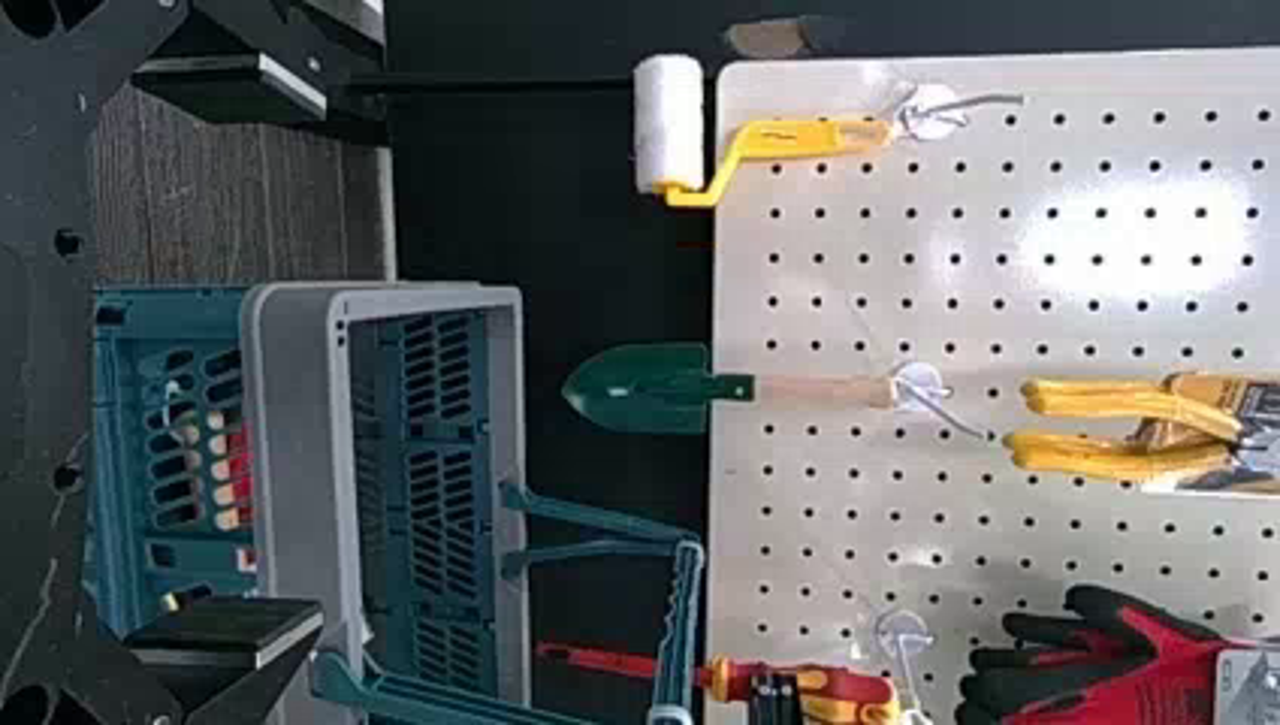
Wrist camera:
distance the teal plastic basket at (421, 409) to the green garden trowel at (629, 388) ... 0.133 metres
